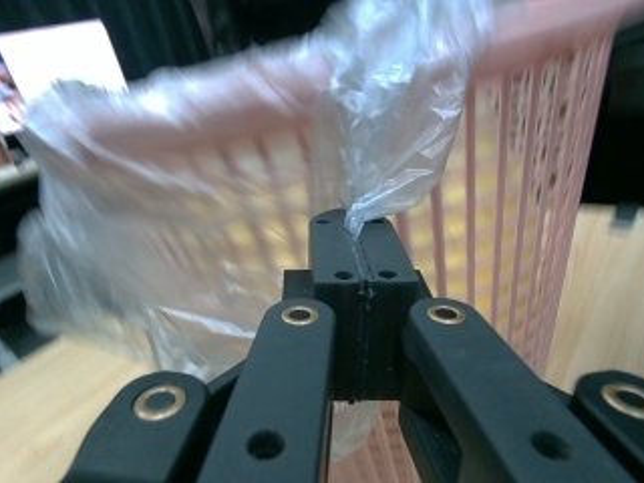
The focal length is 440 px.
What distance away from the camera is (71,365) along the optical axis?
46.9cm

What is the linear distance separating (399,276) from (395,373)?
0.066 feet

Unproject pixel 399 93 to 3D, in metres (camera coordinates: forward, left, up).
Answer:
(0.102, -0.018, 0.034)

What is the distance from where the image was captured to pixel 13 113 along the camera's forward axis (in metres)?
1.674

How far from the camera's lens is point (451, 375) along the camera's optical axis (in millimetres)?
62

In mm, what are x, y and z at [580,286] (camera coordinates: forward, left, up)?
(408, -239, -42)

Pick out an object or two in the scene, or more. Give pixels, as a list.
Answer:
- pink basket [530,182]
- clear plastic bag [389,111]

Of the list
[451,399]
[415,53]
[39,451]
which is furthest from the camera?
[39,451]

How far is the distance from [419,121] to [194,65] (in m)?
2.720

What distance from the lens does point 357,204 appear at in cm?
11.7

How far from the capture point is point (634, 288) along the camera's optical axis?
0.391 m

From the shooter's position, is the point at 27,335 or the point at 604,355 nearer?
the point at 604,355

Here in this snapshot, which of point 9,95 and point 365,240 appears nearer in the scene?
point 365,240

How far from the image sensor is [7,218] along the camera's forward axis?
1777mm

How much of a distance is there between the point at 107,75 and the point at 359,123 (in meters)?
2.222

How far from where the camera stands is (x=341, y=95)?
0.103 m

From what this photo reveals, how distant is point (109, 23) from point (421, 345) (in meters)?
2.532

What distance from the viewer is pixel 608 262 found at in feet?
1.417
